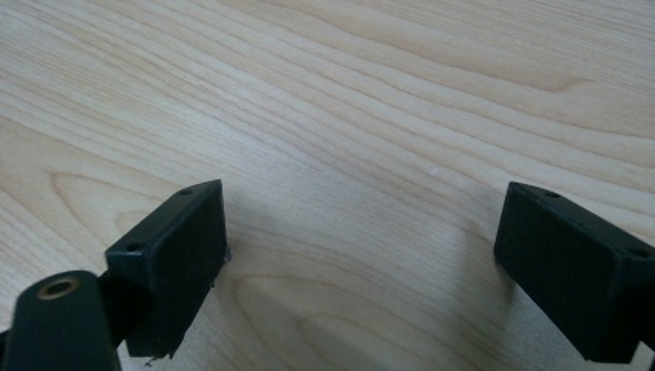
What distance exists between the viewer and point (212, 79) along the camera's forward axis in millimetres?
134

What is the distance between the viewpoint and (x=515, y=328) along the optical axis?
0.302ft

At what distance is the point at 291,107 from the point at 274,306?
0.235 ft

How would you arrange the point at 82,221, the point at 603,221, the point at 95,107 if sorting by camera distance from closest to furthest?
the point at 603,221
the point at 82,221
the point at 95,107

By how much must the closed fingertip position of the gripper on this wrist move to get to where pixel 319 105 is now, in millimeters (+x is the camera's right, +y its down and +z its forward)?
(-12, -37, 15)

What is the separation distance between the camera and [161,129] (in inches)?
4.85

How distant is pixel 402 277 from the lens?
0.099m

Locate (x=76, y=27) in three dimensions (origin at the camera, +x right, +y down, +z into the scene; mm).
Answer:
(-112, -71, 149)

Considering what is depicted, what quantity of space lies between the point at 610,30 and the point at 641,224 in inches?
3.64

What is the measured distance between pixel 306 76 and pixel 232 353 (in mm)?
100

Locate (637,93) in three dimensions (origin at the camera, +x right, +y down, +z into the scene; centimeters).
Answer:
(12.0, -3.6, 12.9)

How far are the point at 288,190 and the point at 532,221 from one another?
70mm

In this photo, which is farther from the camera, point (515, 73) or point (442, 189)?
point (515, 73)

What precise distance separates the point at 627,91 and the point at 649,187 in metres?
0.043

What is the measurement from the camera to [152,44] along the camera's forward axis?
14.3 cm

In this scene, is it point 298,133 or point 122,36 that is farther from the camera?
point 122,36

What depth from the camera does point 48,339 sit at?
47 millimetres

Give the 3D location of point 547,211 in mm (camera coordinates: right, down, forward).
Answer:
(48, 6, 73)

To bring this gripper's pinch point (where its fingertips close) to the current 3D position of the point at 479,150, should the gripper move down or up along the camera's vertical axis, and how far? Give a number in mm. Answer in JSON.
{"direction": "up", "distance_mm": 19}

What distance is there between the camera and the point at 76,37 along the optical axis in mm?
146

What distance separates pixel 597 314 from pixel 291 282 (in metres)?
0.071

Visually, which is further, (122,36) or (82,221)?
(122,36)

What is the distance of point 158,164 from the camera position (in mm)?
117

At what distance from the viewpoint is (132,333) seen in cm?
6.3

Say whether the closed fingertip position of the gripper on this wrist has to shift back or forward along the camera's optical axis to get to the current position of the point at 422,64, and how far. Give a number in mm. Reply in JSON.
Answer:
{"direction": "forward", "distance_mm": 24}

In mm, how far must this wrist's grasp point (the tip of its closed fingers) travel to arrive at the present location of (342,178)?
10

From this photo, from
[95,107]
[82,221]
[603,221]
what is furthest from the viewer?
[95,107]
